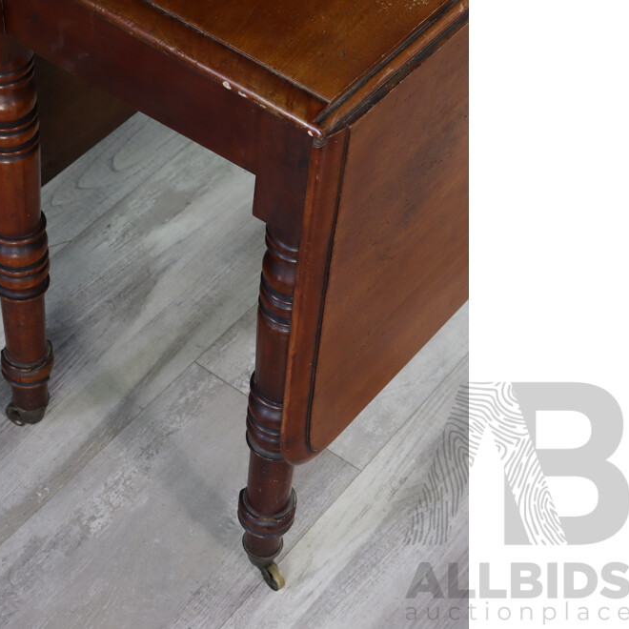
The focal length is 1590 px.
Measured from the camera, the turned wooden leg at pixel (16, 223) is 2.14 metres away.
